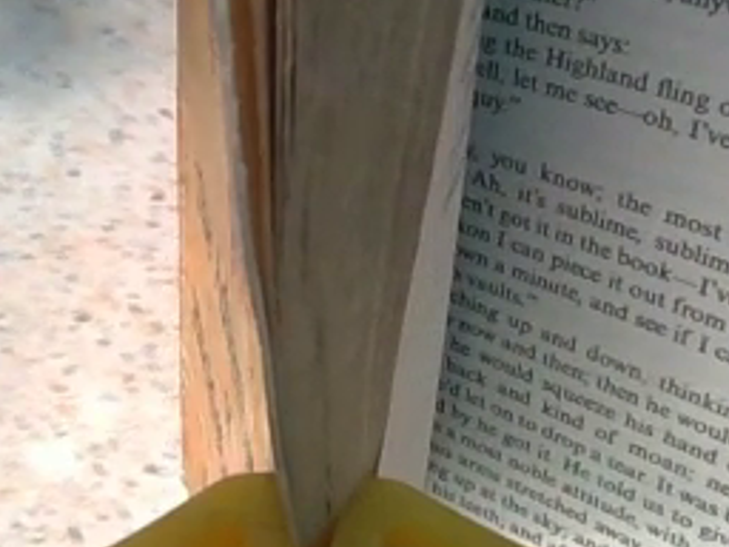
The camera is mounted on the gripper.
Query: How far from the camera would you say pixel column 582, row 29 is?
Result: 157 millimeters
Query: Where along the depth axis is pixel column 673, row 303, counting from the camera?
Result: 168 millimeters
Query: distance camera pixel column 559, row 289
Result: 179 millimeters
